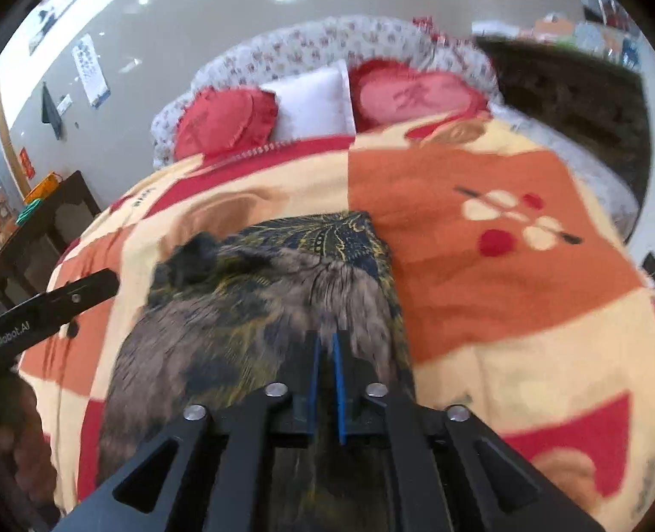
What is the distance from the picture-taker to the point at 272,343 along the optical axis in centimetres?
13.9

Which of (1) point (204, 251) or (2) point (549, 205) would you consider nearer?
(1) point (204, 251)

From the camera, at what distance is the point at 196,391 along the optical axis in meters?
0.12

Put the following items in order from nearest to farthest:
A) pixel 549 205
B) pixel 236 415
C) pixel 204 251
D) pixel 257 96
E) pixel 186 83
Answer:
pixel 236 415
pixel 204 251
pixel 549 205
pixel 257 96
pixel 186 83

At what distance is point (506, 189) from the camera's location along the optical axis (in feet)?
0.84

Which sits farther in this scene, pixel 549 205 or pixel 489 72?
pixel 489 72

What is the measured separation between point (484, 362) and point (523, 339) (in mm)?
43

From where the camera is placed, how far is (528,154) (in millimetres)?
275

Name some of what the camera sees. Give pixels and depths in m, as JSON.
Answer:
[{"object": "dark patterned garment", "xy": [250, 309], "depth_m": 0.161}]

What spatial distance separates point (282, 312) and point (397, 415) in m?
0.10

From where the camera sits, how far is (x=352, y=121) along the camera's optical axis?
68.9cm

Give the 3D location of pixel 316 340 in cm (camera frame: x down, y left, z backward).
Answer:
(3.2, 0.5, -10.9)

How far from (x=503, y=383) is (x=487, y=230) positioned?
0.424ft

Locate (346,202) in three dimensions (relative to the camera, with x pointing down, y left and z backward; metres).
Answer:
(-0.058, -0.017, -0.237)

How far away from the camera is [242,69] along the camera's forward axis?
68.7 centimetres

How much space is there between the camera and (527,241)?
0.19 m

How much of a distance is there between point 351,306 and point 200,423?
10.1 centimetres

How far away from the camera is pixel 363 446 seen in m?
0.06
